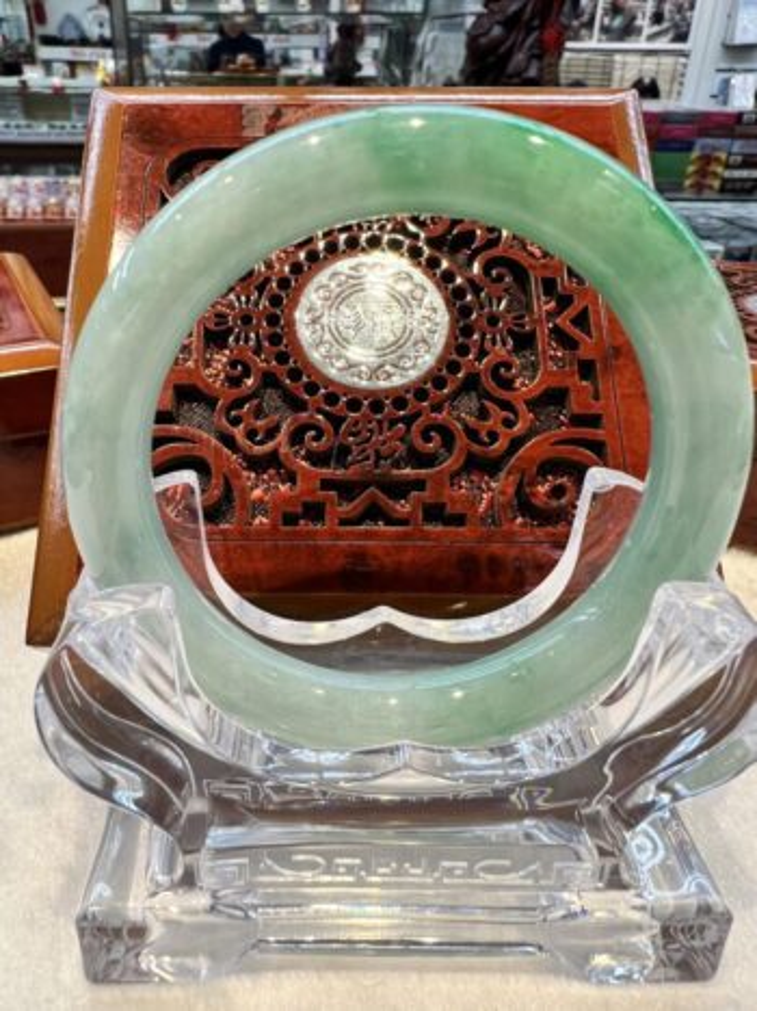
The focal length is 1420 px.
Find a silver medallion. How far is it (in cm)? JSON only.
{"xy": [373, 321], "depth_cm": 19.5}
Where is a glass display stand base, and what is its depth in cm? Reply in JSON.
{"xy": [403, 901], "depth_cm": 15.6}
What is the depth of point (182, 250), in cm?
14.3
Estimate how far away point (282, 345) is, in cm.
19.8
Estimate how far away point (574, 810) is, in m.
0.16
